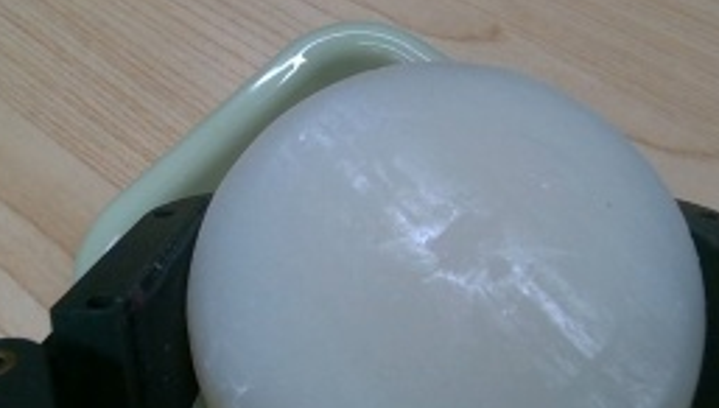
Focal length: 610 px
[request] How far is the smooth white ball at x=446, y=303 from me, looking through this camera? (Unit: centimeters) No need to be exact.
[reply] Approx. 7 cm.
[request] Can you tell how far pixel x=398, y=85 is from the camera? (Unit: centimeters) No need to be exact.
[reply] Approx. 8 cm.
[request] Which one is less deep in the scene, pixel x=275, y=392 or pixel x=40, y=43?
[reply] Pixel x=275, y=392.
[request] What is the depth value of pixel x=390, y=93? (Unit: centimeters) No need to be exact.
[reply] Approx. 8 cm.
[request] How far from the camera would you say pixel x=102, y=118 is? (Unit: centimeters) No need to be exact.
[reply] Approx. 16 cm.
